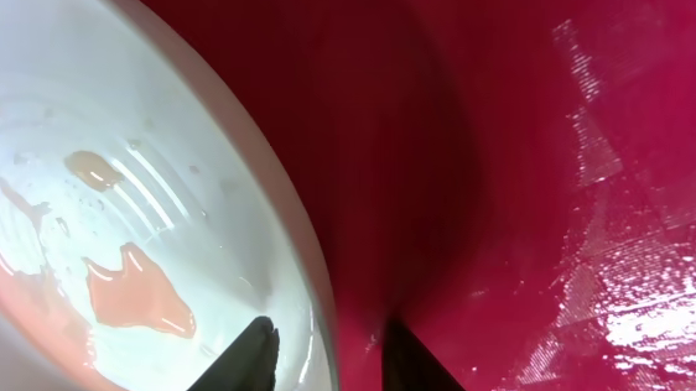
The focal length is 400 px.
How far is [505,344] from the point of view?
0.091 metres

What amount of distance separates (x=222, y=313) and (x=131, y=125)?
5.8cm

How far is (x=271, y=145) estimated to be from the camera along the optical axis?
3.52 inches

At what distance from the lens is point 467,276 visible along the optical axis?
3.43 inches

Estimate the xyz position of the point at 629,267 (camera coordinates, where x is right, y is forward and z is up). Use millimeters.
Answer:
(51, 75, -13)

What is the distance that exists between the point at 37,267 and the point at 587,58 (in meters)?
0.180

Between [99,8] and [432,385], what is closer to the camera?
[432,385]

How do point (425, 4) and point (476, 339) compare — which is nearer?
point (425, 4)

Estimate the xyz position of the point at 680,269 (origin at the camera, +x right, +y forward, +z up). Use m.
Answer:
(0.058, 0.073, -0.013)

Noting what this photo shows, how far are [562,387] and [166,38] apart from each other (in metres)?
0.117

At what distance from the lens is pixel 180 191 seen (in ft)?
0.332

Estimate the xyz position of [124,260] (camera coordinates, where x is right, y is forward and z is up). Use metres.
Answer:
(-0.070, 0.121, -0.020)

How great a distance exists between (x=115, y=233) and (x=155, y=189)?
1.04 inches

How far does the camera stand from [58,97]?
0.337 ft

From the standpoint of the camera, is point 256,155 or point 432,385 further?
point 256,155

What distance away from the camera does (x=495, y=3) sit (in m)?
0.064

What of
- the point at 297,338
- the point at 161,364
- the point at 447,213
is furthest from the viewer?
the point at 161,364

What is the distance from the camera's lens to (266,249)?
0.099 m

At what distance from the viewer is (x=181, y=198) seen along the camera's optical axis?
102 millimetres

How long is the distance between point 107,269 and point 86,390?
0.084m

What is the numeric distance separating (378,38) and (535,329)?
0.222 ft

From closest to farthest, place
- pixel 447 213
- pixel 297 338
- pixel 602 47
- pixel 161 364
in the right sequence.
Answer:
pixel 602 47, pixel 447 213, pixel 297 338, pixel 161 364

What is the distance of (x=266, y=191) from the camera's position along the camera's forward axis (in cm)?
9.2
